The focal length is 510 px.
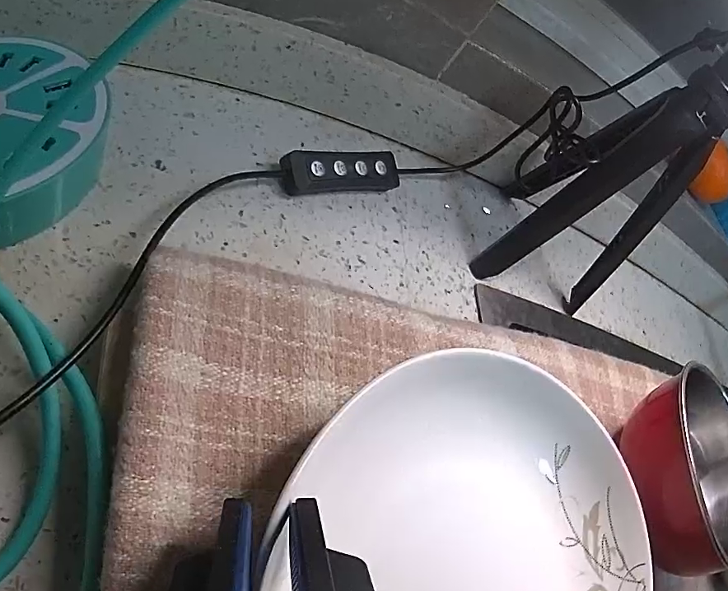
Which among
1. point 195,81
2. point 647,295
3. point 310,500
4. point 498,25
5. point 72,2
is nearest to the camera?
point 310,500

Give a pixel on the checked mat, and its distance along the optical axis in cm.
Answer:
(247, 346), 16.3 cm

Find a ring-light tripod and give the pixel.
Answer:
(626, 181)

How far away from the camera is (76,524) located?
131 mm

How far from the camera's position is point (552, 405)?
0.616 ft

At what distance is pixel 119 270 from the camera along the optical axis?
0.184 metres

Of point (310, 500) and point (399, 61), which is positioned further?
point (399, 61)

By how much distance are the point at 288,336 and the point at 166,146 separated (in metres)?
0.125

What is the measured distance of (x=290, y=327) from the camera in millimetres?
176

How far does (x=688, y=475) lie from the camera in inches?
6.97

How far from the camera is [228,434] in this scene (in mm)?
143

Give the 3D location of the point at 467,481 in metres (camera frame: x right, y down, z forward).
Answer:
(0.039, 0.065, 0.171)

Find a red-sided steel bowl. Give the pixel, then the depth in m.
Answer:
(692, 477), 0.175 m

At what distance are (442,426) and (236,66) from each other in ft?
0.721

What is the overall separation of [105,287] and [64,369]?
0.055 metres

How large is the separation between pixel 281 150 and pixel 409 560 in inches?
8.25

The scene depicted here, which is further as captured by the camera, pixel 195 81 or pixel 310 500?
pixel 195 81

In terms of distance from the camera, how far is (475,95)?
30.3 centimetres

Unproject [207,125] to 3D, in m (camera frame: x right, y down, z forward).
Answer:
(-0.078, -0.092, 0.249)

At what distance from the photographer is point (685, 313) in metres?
0.474

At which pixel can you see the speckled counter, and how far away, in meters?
(198, 148), 0.238 meters
